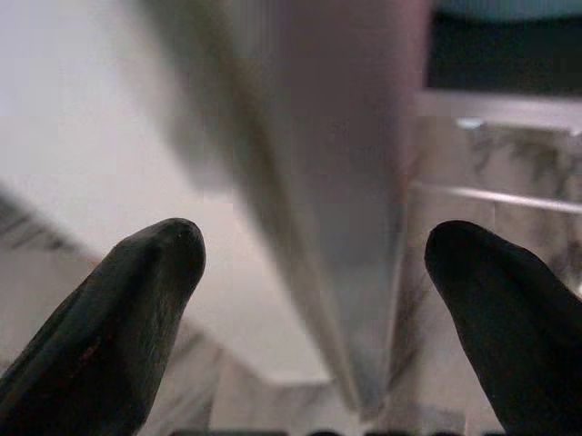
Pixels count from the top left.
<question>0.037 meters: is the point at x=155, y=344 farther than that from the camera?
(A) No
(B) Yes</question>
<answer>(B) Yes</answer>
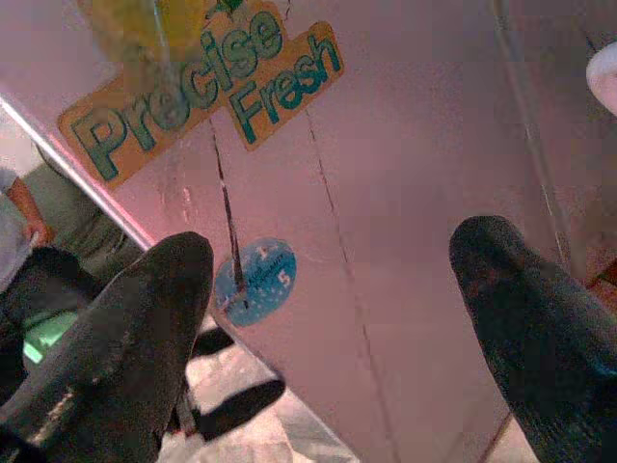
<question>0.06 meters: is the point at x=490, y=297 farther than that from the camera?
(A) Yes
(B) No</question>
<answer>(A) Yes</answer>
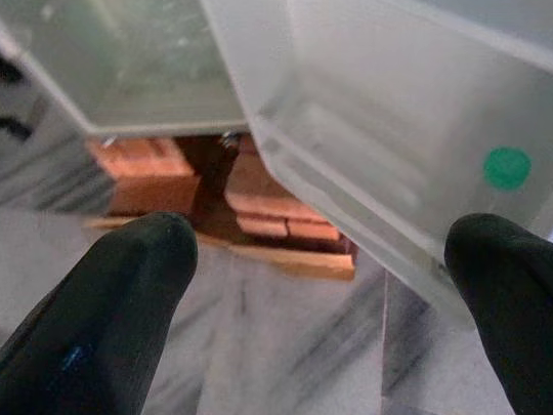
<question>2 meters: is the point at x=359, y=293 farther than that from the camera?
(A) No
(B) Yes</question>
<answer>(A) No</answer>
